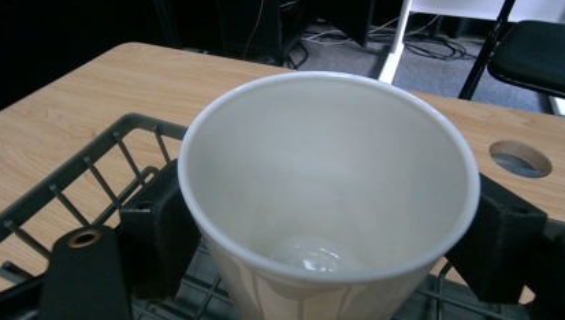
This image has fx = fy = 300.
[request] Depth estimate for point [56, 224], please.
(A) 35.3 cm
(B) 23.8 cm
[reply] B
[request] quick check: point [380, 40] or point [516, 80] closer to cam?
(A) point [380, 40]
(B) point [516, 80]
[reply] B
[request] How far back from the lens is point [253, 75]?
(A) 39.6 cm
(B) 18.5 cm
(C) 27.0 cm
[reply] A
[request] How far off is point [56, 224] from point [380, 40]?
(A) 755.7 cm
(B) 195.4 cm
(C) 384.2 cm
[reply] B
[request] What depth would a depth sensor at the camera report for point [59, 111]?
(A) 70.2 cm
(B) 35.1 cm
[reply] B
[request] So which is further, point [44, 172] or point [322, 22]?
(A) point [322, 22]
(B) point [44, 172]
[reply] A
